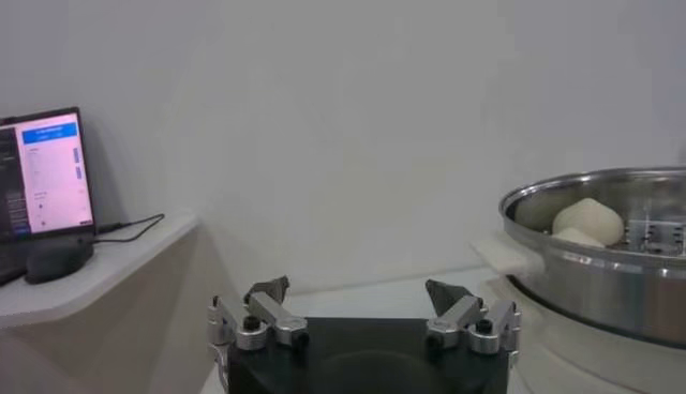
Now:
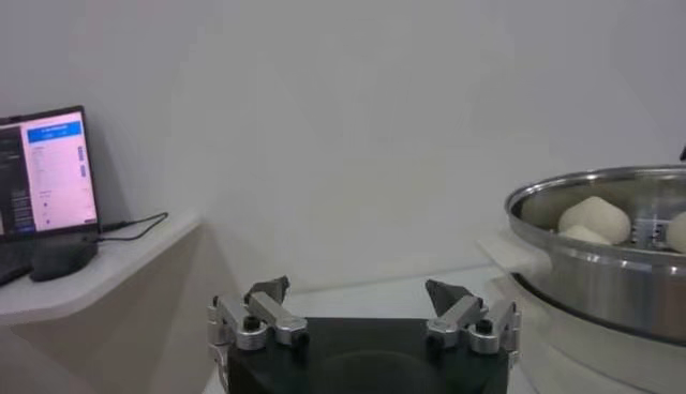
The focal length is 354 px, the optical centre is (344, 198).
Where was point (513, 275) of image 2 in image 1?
[508, 277]
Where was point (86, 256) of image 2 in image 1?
[82, 258]
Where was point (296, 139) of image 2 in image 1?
[292, 141]
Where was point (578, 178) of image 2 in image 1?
[572, 179]
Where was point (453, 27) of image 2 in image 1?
[449, 29]
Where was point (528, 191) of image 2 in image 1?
[523, 192]
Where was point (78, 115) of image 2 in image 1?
[74, 116]
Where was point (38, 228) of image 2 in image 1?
[33, 230]
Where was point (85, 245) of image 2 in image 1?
[80, 247]
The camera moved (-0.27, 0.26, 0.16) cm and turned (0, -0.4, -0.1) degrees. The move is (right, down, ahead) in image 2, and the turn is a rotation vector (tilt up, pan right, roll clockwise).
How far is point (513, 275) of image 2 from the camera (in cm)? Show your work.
Same point in image 1: (508, 277)
Lens distortion: small
With the camera's turn undone = (508, 277) rotated by (0, 0.4, 0.1) degrees = (511, 278)
Disparity in y = 278 - 275 = 3 px, too small to triangulate
Estimated depth ≈ 38.5 cm
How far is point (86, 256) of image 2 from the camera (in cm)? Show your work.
Same point in image 1: (82, 258)
Lens distortion: small
With the camera's turn undone = (82, 258) rotated by (0, 0.4, 0.1) degrees = (86, 257)
Disparity in y = 257 - 256 = 1 px, too small to triangulate
Estimated depth ≈ 50.9 cm
